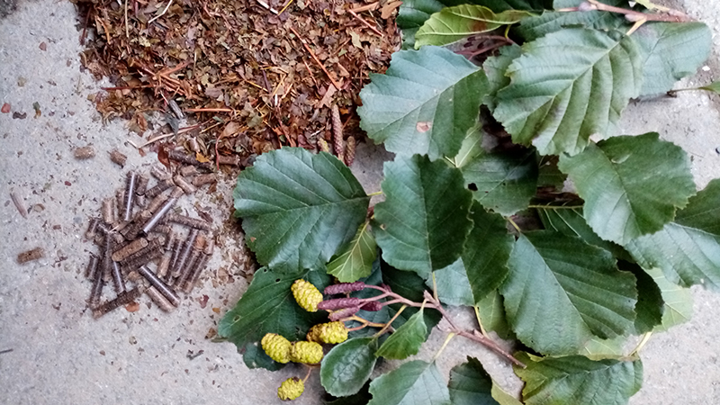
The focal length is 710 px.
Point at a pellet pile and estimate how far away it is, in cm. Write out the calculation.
Position in the image: (148, 239)
Endpoints: (98, 317), (192, 160)
Apparent span = √((192 - 98)² + (317 - 160)²) = 183 px
Physical span ≈ 10.0 cm
Distance = focal length · physical span / apparent span = 710 · 10.0 / 183 = 38.8 cm
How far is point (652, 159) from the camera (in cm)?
34.7
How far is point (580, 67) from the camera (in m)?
0.354
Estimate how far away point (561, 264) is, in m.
0.372
